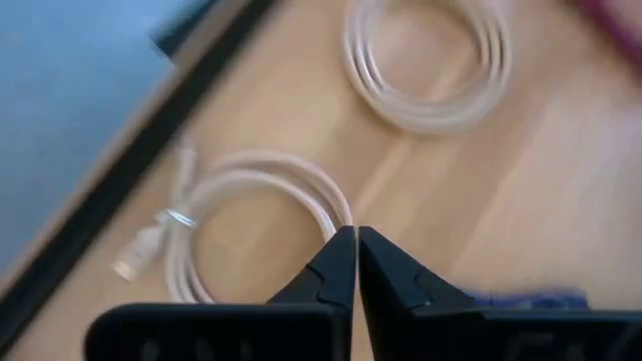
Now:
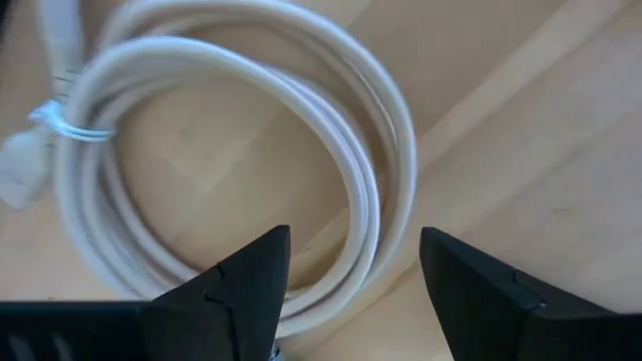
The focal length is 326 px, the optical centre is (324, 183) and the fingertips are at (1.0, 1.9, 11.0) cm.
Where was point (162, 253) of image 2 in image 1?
[209, 301]
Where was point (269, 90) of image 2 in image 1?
[288, 193]
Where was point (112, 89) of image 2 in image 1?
[208, 199]
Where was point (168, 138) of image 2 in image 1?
[223, 229]
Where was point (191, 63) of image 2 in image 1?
[247, 185]
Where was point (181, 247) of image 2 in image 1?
[217, 296]
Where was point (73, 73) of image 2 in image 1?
[183, 197]
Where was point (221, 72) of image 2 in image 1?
[263, 186]
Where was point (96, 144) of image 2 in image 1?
[191, 231]
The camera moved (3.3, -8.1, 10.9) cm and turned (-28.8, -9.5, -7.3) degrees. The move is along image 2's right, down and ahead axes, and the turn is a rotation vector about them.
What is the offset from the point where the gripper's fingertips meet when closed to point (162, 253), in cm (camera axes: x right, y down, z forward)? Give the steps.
Same point in image 1: (209, 301)
Lens distortion: small
Corrected for the turn = (209, 301) rotated by (28.8, 9.5, 7.3) degrees = (268, 120)
Disparity in y = 120 - 253 = -133 px
Pixels from centre = 120 - 183 = -63 px
Depth = (focal length * move down - pixels from centre * move ahead) / disparity = (326 * (-8.1) - (-63) * 10.9) / (-133) = (-2640.6 - (-686.7)) / (-133) = -1953.9 / (-133) = 14.7 cm
Right of the camera = (x - centre x) * depth / focal length = (162 - 324) * 14.7 / 326 = -7.3 cm
Down from the camera = (y - centre y) * depth / focal length = (253 - 183) * 14.7 / 326 = 3.2 cm
From the fingertips = (right, down, depth) - fingertips = (-7.3, 3.2, 14.7) - (1.0, 1.9, 11.0) = (-8.3, 1.3, 3.7) cm
Would the fingertips close on that exact spot? no
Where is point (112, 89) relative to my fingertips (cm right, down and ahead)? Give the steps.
Same point in image 1: (208, 199)
Lens distortion: small
Corrected for the turn = (208, 199) rotated by (28.8, 9.5, 7.3) degrees = (267, 14)
Disparity in x = 267 - 112 = 155 px
Pixels from centre = 267 - 324 = -57 px
Depth = (focal length * move right - pixels from centre * move ahead) / disparity = (326 * 3.3 - (-57) * 10.9) / 155 = (1075.8 - (-621.3)) / 155 = 1697.1 / 155 = 10.9 cm
Right of the camera = (x - centre x) * depth / focal length = (112 - 324) * 10.9 / 326 = -7.1 cm
Down from the camera = (y - centre y) * depth / focal length = (89 - 183) * 10.9 / 326 = -3.1 cm
From the fingertips = (right, down, depth) - fingertips = (-7.1, -3.1, 10.9) - (1.0, 1.9, 11.0) = (-8.1, -5.0, -0.1) cm
Would the fingertips close on that exact spot? no
